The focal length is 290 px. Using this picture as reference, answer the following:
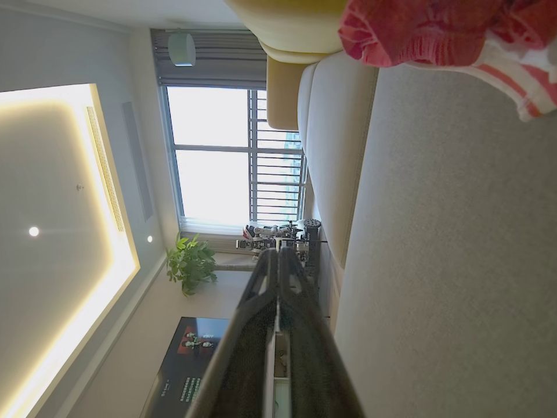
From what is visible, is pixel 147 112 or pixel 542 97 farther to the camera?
pixel 147 112

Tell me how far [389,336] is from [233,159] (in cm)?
366.1

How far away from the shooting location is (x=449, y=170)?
0.200 meters

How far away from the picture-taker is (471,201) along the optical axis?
17.9 centimetres

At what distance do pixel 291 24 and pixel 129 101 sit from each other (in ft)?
10.406

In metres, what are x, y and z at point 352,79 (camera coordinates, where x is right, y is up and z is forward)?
(0.161, 0.280, 0.624)

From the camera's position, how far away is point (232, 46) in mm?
3065

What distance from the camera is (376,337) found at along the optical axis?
13.78 inches

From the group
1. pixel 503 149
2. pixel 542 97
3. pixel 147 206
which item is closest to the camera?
pixel 542 97

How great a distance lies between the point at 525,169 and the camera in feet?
0.462

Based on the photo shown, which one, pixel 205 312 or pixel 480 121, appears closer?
pixel 480 121

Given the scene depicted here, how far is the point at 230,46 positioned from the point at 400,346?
3.415 m

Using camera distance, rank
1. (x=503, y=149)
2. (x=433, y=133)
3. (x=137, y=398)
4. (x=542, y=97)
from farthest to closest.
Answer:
1. (x=137, y=398)
2. (x=433, y=133)
3. (x=503, y=149)
4. (x=542, y=97)

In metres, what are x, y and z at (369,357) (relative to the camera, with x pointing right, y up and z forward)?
(0.118, -0.193, 0.374)

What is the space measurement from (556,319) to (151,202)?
13.327 ft

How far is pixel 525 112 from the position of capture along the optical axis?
0.138 meters

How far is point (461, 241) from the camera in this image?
189 millimetres

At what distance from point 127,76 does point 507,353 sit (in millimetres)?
3669

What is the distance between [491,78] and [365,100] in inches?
17.99

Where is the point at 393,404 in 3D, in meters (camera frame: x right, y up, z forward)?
(0.120, -0.204, 0.299)

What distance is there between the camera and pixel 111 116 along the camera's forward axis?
284.1 centimetres

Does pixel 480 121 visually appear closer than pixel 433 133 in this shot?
Yes

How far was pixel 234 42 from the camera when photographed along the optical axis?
304.5cm
